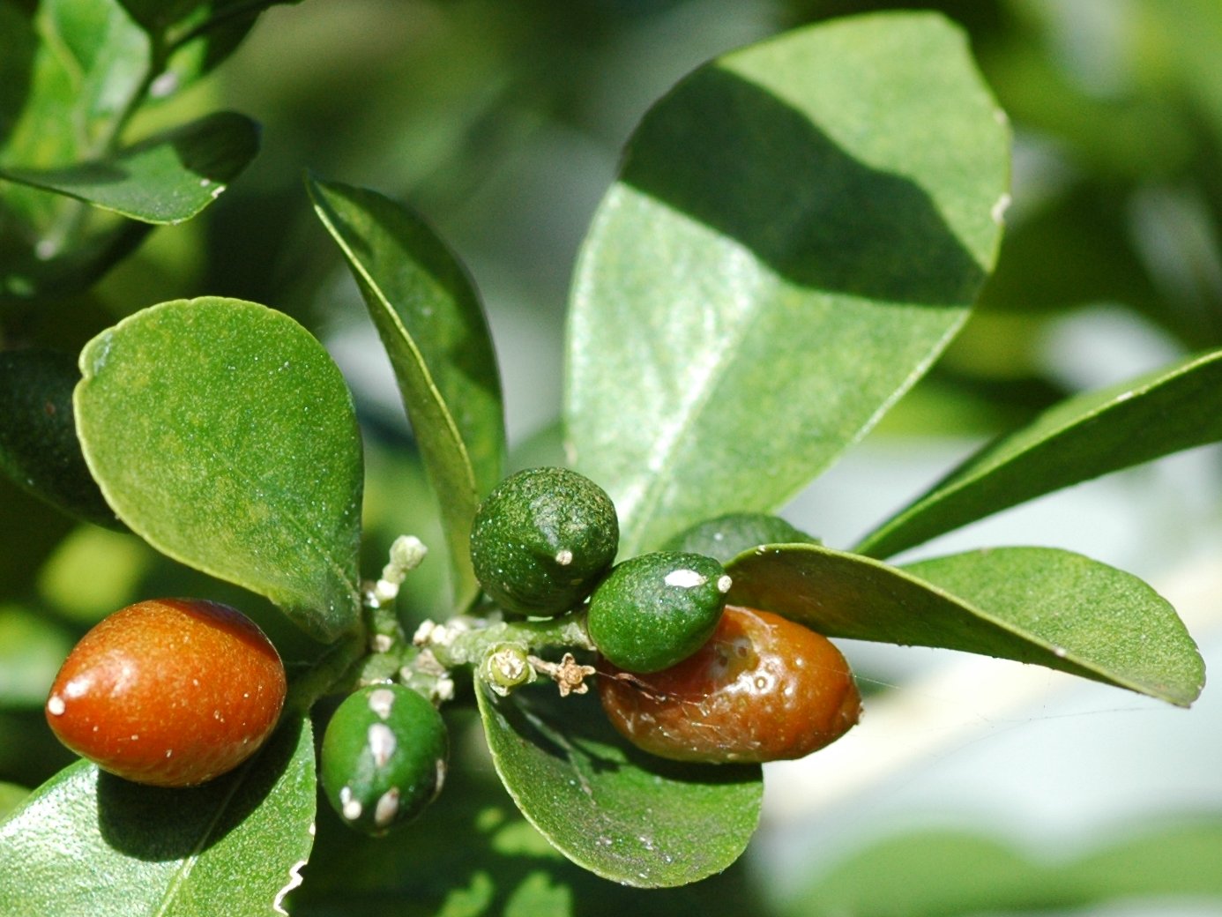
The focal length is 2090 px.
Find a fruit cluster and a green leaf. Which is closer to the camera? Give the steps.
Fruit cluster: at (528, 572), depth: about 9.8 cm
Green leaf: at (778, 266), depth: about 11.9 cm
Compare the depths: 9.8 < 11.9
Closer: fruit cluster
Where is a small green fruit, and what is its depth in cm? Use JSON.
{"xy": [543, 540], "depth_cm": 9.6}
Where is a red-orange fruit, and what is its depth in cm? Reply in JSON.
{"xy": [738, 696], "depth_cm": 9.8}
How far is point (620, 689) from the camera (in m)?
0.10
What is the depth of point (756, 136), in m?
0.12
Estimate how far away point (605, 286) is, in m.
0.12
